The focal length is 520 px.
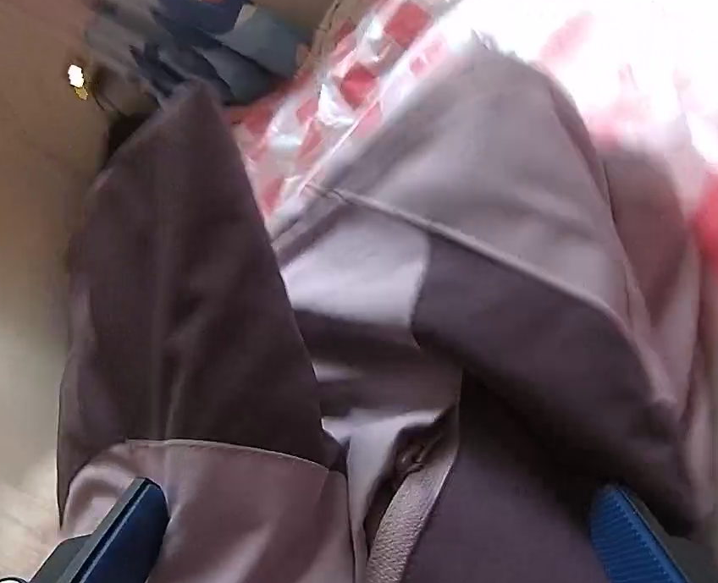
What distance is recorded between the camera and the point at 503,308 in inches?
4.36

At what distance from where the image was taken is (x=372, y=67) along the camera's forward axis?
0.704 m

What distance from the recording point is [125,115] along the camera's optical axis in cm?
126.3

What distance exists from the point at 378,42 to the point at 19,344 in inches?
43.21

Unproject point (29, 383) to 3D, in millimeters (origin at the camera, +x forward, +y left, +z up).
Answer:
(1089, 819, -209)

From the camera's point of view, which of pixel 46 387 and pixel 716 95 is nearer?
pixel 716 95

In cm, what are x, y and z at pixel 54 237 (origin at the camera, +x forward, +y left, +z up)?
(132.3, 88.1, 17.5)

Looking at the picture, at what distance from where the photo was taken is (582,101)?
300mm

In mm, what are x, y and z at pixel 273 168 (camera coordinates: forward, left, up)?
(843, 142, 205)

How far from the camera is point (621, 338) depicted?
101 mm

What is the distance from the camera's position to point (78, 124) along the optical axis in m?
1.342

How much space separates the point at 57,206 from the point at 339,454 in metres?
1.579

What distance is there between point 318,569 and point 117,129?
4.628 ft

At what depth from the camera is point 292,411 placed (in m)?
0.114

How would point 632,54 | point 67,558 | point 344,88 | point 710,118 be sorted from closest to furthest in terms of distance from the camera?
point 67,558 → point 710,118 → point 632,54 → point 344,88

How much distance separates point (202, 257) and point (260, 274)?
0.58 inches

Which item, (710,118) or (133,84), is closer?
(710,118)

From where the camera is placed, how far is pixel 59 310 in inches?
48.44

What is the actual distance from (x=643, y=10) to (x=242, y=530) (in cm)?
37.9

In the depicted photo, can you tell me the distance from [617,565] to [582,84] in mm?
312

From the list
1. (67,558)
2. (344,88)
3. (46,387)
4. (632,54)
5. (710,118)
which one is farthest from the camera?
(46,387)

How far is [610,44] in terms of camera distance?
298 millimetres

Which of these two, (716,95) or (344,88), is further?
(344,88)
